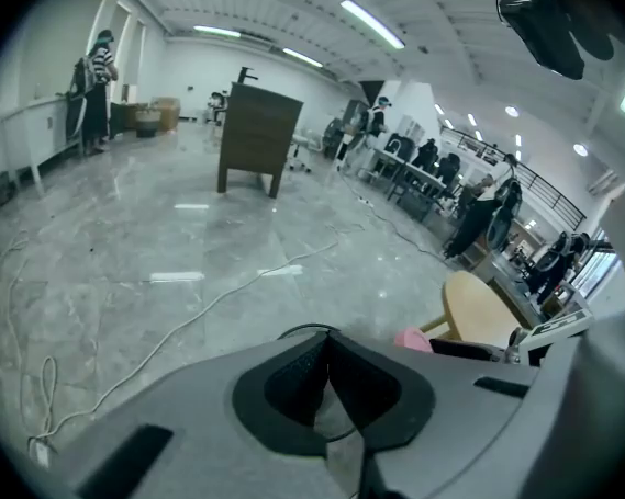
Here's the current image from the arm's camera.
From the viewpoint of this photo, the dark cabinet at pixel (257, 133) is 0.91 m away.
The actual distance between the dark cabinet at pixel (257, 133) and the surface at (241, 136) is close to 0.11 m.
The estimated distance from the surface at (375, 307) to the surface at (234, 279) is 0.68 m.
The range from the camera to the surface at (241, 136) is 0.89 m.
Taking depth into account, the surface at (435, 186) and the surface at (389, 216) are 1.15 m apart.
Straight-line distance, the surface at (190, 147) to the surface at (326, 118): 1.93 m.
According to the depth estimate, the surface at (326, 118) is 2.08 m from the camera.
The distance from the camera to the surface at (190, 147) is 1.73 m.
